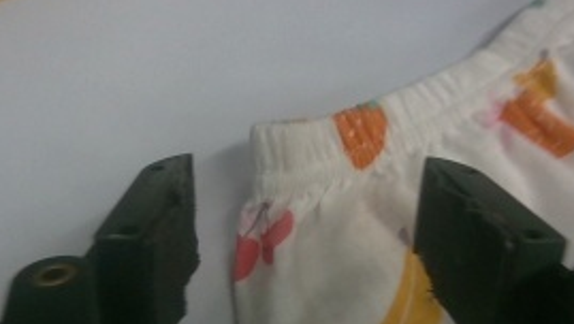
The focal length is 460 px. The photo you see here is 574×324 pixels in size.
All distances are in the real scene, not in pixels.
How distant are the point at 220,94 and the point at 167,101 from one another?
17mm

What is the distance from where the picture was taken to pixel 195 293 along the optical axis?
0.384 ft

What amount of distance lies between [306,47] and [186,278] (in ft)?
0.332

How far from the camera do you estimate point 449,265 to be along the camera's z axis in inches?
3.38

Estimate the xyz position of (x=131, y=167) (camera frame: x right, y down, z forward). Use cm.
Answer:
(-4.6, 0.2, 13.5)

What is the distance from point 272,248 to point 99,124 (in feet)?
0.220

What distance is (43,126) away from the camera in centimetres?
13.9

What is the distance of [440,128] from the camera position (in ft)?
0.458

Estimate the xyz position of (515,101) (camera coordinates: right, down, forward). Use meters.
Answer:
(0.071, -0.019, 0.147)

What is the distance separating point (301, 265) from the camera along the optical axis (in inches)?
4.81

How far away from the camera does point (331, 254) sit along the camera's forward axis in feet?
0.410

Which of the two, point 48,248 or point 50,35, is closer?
point 48,248

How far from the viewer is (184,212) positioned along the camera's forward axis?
90 millimetres

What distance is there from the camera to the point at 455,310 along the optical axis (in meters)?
0.084

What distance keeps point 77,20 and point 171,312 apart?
126 millimetres

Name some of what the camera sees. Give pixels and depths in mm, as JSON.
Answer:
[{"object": "waistband", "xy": [453, 90], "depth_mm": 149}]

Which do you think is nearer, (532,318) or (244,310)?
(532,318)

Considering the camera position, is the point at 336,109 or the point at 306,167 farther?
the point at 336,109
